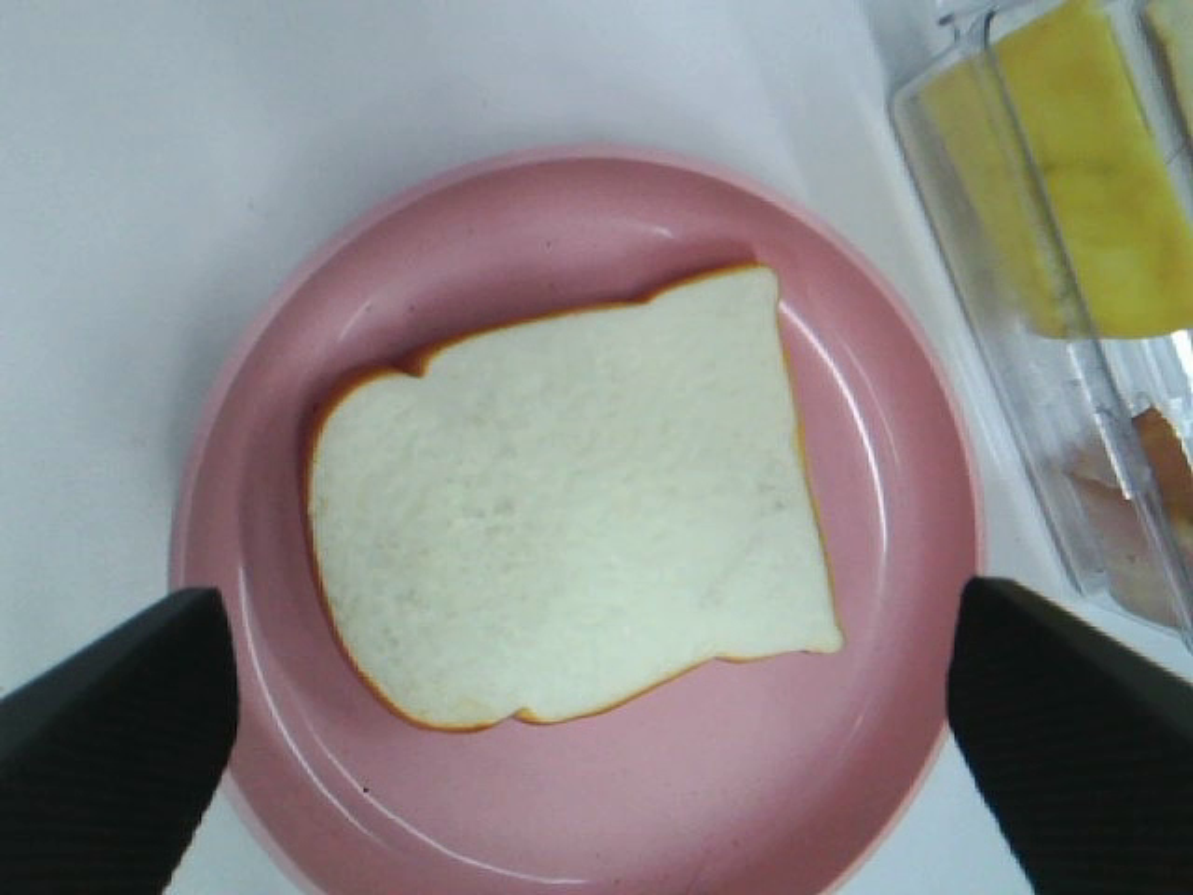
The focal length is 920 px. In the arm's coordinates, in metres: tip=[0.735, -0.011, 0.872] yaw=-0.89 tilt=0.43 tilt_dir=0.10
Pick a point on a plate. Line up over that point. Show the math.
Plate: pixel (752, 778)
Going straight down, the gripper lands at: (475, 534)
Error right in the image ≈ 0.085 m
Error up in the image ≈ -0.076 m
Image right, in the arm's axes = (cos(yaw), sin(yaw)) = (cos(-0.89), sin(-0.89)) = (0.629, -0.777)
Image up, in the arm's axes = (-sin(yaw), cos(yaw)) = (0.777, 0.629)
Move = error right * image right + error up * image up = 0.085 * (0.629, -0.777) + (-0.076) * (0.777, 0.629) = (-0.006, -0.114) m
Goal = tip + move = (0.735, -0.011) + (-0.006, -0.114) = (0.729, -0.125) m
Distance to move = sqrt((-0.006)^2 + (-0.114)^2) = 0.114 m
Lined up before moving (within 0.02 m)? 0.114 >= 0.02, so no
